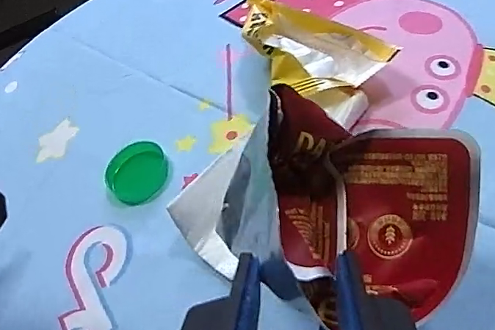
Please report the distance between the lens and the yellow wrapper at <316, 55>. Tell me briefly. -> The yellow wrapper at <316, 55> sits about 9.5 in away.
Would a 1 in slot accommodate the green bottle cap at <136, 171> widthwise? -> Nope.
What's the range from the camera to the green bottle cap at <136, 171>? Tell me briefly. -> That's 9.5 in.
